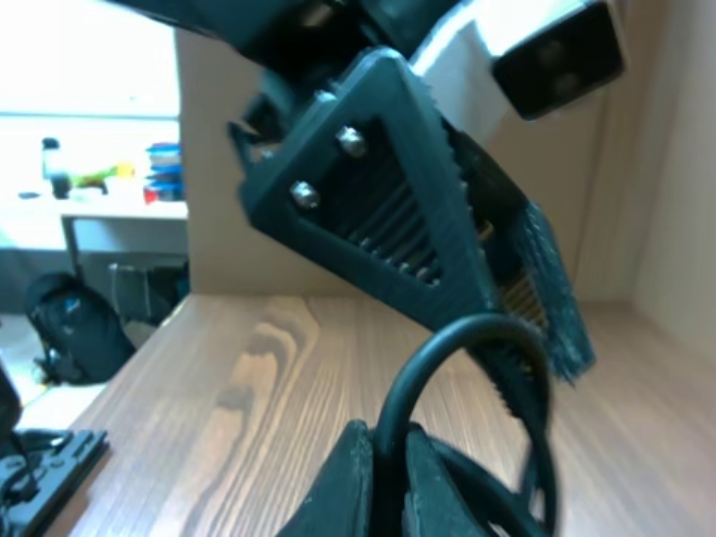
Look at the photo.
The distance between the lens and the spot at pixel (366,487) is 6.8 cm.
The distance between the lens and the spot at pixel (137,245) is 235.2 cm.
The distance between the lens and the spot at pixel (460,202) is 12.5 cm.
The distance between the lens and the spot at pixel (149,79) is 214.3 cm.
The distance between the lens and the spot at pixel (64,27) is 209.8 cm.
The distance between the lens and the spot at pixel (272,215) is 14.9 cm.
